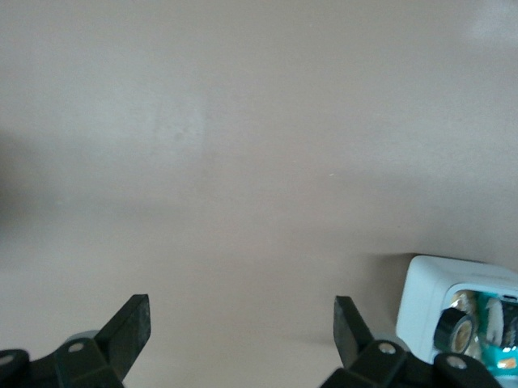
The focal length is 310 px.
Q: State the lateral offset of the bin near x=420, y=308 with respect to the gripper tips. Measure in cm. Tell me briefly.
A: From here, 21.9 cm to the right.
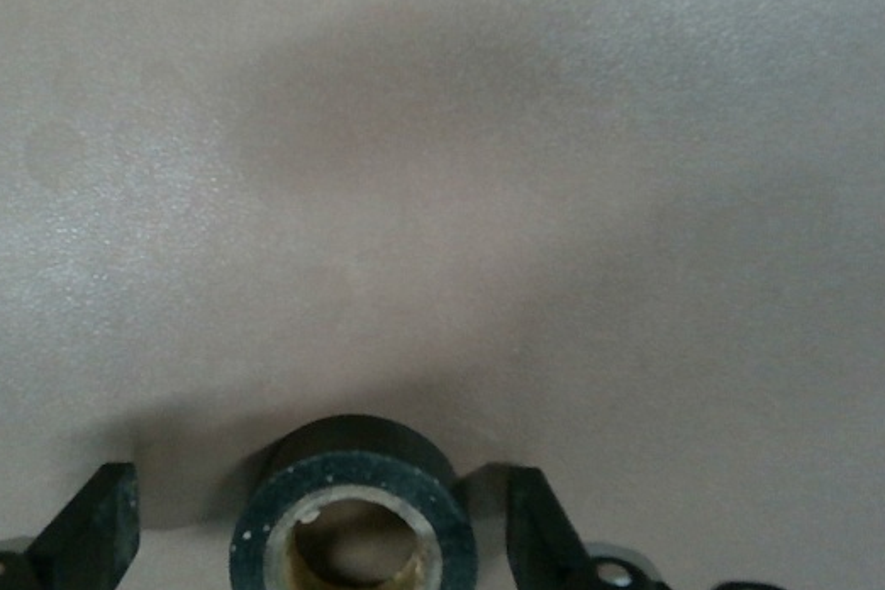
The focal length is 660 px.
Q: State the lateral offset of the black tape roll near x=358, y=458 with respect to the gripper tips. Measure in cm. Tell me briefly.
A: From here, 1.0 cm to the right.
